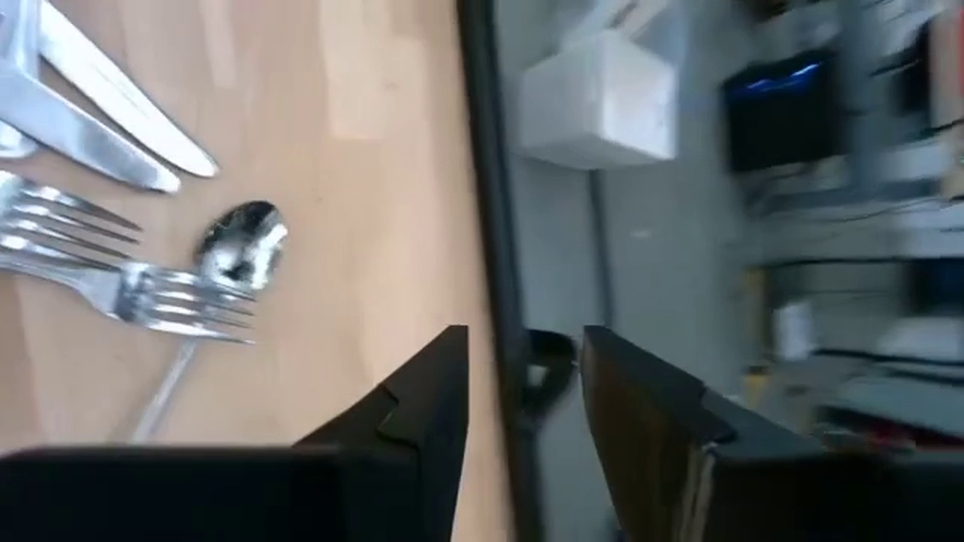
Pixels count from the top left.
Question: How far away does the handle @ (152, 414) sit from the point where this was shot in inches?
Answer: 8.8

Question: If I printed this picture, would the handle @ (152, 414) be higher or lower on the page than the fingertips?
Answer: lower

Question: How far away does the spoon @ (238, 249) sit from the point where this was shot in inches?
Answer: 9.2

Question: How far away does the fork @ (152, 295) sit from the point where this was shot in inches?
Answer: 8.8

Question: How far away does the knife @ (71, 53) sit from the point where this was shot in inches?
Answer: 8.1

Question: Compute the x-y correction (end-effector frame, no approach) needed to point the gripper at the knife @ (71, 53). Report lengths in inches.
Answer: left: 7.2 and up: 2.7

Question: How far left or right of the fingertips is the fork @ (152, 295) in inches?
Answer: left: 6.3

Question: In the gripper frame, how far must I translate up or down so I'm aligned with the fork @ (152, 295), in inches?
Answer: down: 1.3

